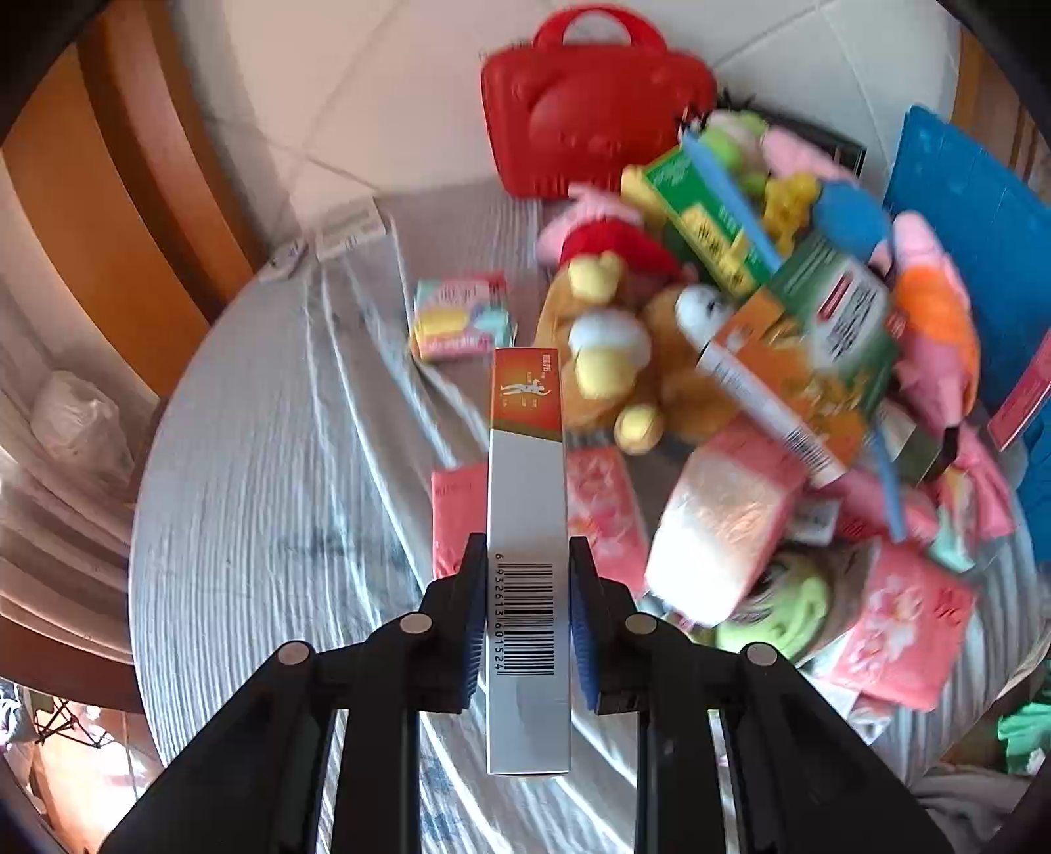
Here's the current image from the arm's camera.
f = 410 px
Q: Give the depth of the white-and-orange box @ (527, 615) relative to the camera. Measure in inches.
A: 3.8 in
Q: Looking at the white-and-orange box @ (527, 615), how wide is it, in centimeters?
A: 2.0 cm
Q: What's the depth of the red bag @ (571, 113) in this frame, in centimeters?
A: 35.1 cm
